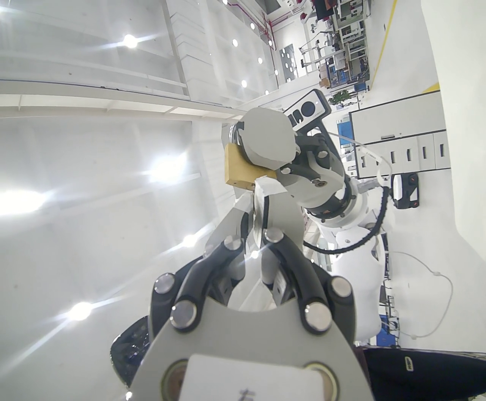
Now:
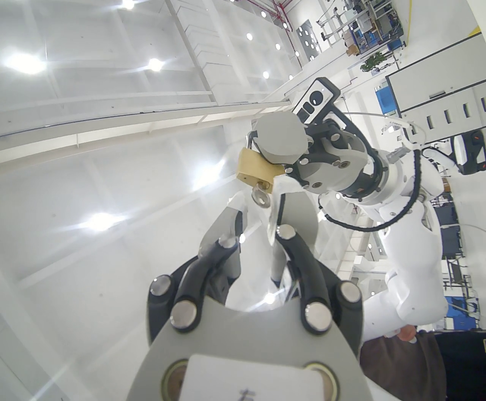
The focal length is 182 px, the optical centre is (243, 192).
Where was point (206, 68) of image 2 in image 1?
[185, 60]
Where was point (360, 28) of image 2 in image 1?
[335, 65]
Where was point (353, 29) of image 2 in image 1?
[329, 64]
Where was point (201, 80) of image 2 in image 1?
[177, 71]
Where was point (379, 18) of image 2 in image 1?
[352, 60]
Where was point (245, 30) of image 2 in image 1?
[231, 35]
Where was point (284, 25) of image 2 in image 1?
[270, 42]
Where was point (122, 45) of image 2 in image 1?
[99, 11]
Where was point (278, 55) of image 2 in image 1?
[258, 68]
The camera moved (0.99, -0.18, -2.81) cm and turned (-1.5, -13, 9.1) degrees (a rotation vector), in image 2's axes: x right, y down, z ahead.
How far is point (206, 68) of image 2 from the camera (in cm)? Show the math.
Same point in image 1: (185, 60)
Lens distortion: too large to triangulate
Estimated depth ~ 370.0 cm
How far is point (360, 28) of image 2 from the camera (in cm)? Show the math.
Same point in image 1: (335, 65)
Lens distortion: too large to triangulate
Estimated depth ~ 384.4 cm
